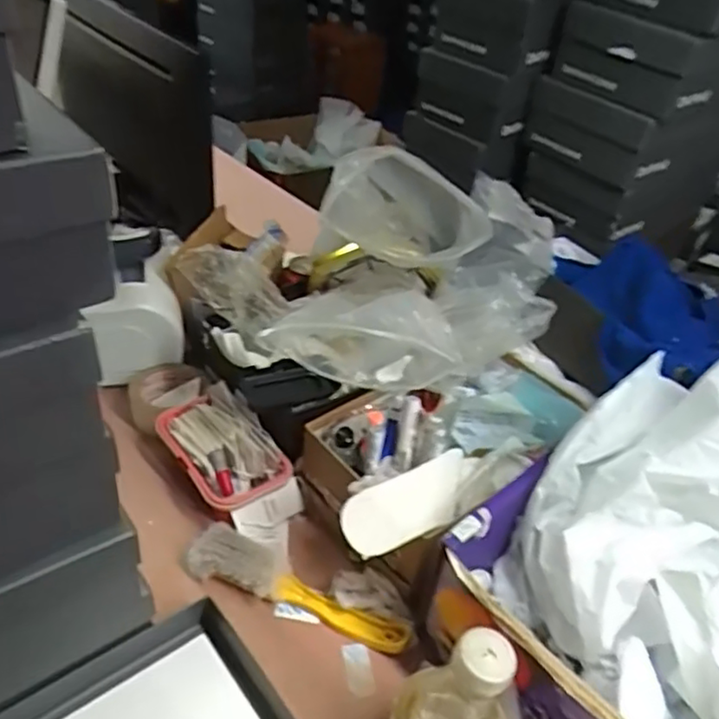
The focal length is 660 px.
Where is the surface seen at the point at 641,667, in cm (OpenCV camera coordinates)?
(23.6, 25.8, 55.5)

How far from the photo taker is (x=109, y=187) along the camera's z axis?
13.89 inches

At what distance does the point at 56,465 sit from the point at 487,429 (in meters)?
0.556

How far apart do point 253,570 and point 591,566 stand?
317 mm

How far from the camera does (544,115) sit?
3.078 feet

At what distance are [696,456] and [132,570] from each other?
0.461m

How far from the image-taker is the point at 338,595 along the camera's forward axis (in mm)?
662

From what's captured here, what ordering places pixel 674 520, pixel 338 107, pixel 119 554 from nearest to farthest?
pixel 119 554 → pixel 674 520 → pixel 338 107

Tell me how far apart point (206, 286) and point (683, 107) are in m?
0.637

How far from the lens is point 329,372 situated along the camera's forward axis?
74.7 centimetres

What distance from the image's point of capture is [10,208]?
1.061 feet

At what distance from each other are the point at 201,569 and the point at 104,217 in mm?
422

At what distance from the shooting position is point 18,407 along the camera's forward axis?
37.1cm

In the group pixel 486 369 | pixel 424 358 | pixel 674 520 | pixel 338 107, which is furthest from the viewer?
pixel 338 107

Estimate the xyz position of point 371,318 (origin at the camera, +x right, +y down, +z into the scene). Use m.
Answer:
(0.013, -0.045, 0.724)

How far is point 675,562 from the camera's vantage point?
55.7 cm

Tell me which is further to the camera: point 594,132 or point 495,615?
point 594,132

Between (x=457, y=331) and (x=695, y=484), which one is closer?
(x=695, y=484)

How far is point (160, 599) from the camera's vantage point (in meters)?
0.697

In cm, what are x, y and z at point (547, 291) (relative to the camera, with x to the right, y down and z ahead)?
(22.6, -8.2, 79.7)

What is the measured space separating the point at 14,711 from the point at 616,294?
794 millimetres

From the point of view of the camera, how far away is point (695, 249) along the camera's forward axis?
254.2 centimetres
